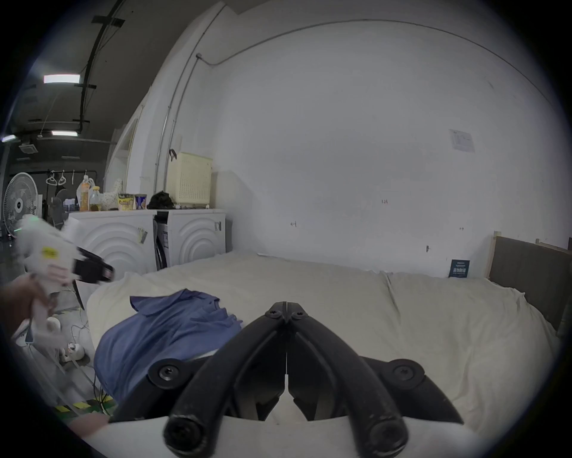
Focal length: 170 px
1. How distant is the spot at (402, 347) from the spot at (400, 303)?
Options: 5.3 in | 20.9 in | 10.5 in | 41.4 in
10.5 in
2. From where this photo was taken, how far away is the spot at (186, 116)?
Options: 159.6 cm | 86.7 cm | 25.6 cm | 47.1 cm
159.6 cm
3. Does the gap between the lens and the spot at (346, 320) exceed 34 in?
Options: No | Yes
No
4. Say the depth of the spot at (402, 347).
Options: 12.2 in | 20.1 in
12.2 in
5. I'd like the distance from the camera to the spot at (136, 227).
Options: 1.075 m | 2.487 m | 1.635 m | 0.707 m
0.707 m
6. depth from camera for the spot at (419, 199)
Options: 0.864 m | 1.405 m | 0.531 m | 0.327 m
0.864 m
